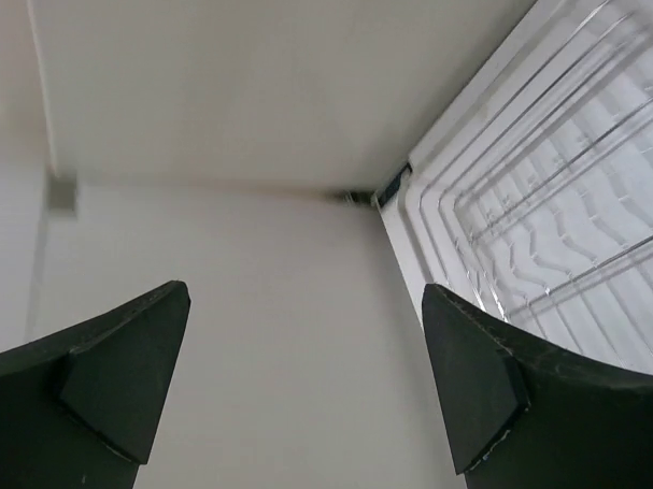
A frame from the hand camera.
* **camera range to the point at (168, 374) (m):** 0.131
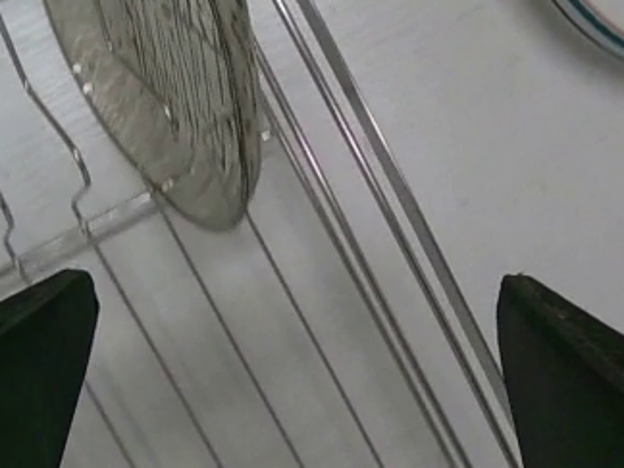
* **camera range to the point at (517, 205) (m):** 0.361
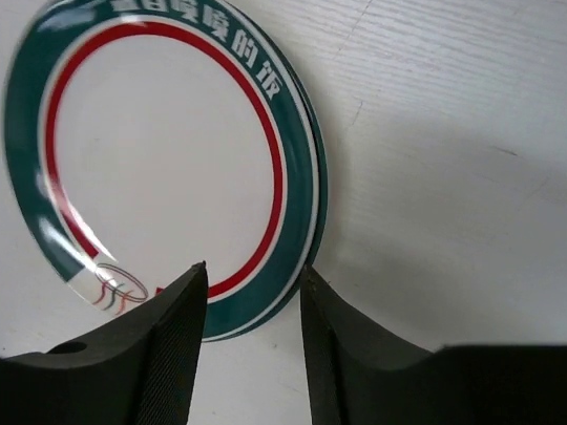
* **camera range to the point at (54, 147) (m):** 0.250
